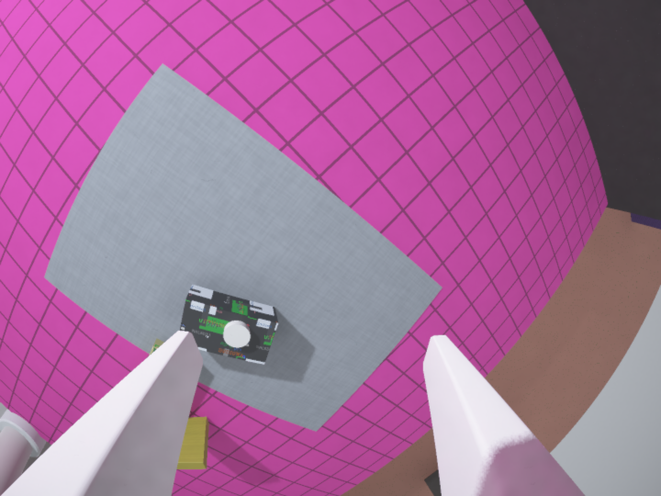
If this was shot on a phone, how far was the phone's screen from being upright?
around 69°
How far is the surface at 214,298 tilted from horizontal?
around 90°
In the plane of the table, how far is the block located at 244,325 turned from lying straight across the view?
around 21°
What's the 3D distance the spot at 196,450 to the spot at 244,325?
around 17 centimeters
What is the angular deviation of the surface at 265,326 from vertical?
around 89°
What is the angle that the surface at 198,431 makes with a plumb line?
around 0°
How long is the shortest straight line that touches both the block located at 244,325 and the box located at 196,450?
around 13 centimeters
